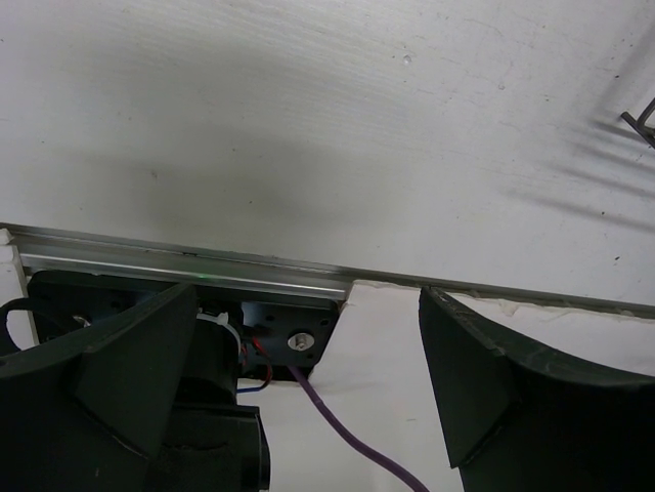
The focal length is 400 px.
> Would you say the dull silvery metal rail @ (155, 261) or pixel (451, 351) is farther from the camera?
The dull silvery metal rail @ (155, 261)
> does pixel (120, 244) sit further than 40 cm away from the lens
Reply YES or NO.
NO
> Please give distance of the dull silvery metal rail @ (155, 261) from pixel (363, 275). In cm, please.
13.8 cm
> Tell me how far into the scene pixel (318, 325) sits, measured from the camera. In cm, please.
29.9 cm
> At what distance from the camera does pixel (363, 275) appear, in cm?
28.2 cm
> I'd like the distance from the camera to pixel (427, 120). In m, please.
0.212 m
